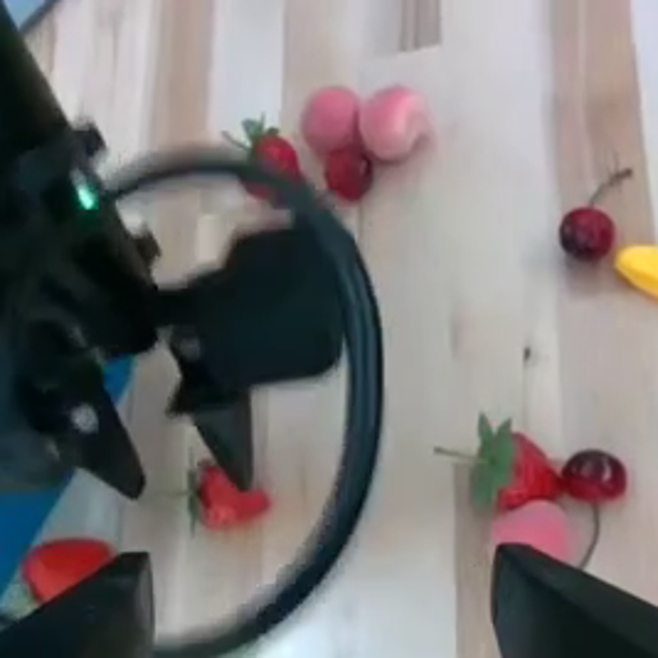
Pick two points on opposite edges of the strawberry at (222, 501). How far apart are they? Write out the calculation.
True size ≈ 3.3 cm
Opposite edges: (191, 484), (253, 518)
Apparent size = √((253 - 191)² + (518 - 484)²) = 71 px
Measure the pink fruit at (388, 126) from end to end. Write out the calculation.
True size ≈ 3.3 cm
Opposite edges: (368, 147), (418, 97)
Apparent size = √((418 - 368)² + (147 - 97)²) = 71 px
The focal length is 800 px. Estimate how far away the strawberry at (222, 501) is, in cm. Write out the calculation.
Distance = focal length · true size / apparent size = 800 · 3.3 / 71 = 37.2 cm
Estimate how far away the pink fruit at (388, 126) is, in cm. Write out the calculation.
Distance = focal length · true size / apparent size = 800 · 3.3 / 71 = 37.2 cm
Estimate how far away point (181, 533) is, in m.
0.391
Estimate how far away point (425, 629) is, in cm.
34.0
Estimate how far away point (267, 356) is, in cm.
23.9
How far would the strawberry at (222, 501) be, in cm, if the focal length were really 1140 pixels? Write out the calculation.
Distance = focal length · true size / apparent size = 1140 · 3.3 / 71 = 53.0 cm
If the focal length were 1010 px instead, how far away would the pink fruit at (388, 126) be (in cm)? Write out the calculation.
Distance = focal length · true size / apparent size = 1010 · 3.3 / 71 = 46.9 cm
